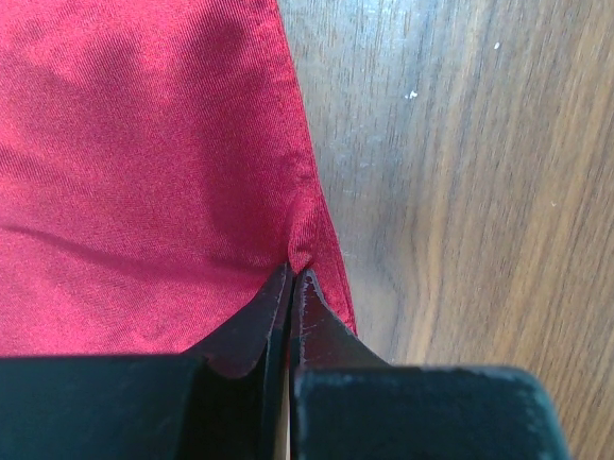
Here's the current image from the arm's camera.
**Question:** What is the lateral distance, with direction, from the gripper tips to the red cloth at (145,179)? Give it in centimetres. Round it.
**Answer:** 5 cm to the left

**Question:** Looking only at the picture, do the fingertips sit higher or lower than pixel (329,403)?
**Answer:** higher

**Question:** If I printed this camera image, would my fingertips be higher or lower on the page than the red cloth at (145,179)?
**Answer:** lower

